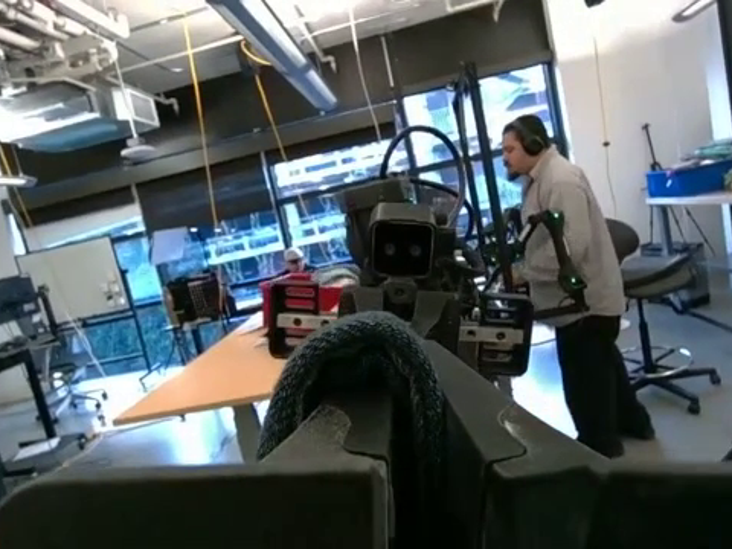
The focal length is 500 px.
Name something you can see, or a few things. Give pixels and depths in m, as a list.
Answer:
- person (571, 227): 1.869 m

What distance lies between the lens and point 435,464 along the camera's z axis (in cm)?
7.9

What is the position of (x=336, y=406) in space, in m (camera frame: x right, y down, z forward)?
(-0.005, 0.020, 0.074)

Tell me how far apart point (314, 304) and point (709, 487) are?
0.321 metres

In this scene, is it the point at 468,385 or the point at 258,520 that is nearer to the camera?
the point at 258,520

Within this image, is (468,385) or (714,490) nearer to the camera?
(714,490)

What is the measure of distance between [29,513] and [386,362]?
2.21 inches

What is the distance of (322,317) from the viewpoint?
1.143 feet

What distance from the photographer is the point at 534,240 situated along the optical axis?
1933 mm

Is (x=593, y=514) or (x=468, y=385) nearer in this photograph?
(x=593, y=514)

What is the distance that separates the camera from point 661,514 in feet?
0.117

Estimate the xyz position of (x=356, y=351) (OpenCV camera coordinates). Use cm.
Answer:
(-0.2, 1.3, 8.3)

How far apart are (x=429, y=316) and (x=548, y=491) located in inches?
10.60

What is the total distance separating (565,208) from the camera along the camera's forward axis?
187.6 centimetres

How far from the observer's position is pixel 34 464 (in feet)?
10.640

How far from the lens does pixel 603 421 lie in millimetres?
1993

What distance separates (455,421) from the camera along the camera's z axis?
2.77 inches
